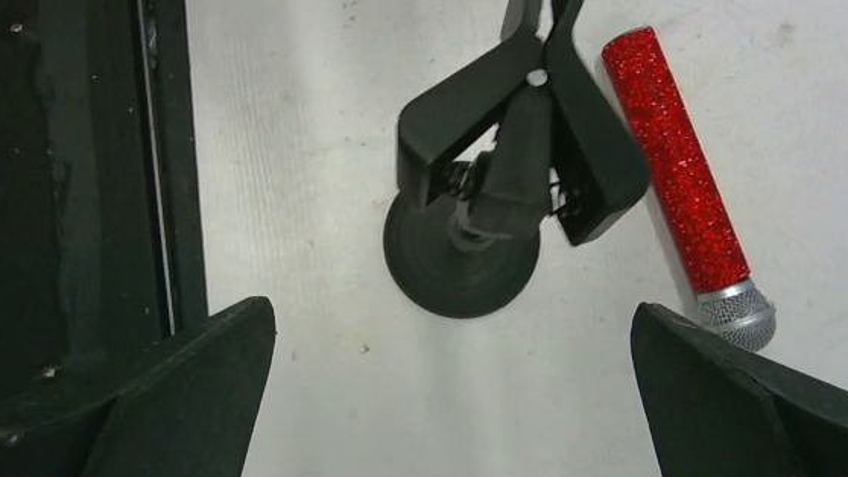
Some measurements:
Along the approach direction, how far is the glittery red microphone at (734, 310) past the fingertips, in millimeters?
132

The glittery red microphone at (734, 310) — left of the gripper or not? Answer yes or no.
No

